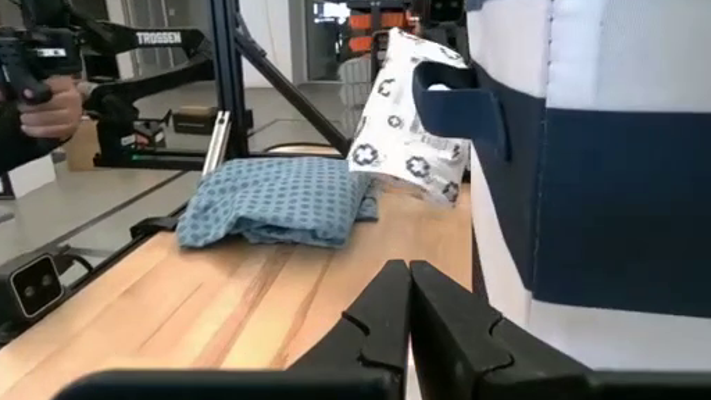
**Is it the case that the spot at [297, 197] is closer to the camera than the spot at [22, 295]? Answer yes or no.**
No

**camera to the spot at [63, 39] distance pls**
49.0 cm

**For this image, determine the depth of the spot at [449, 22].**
54.3 cm

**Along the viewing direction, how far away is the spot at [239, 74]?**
73.5 cm

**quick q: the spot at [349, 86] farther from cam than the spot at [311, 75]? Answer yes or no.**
No

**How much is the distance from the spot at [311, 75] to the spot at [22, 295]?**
451.6 cm

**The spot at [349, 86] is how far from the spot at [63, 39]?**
226.5 cm

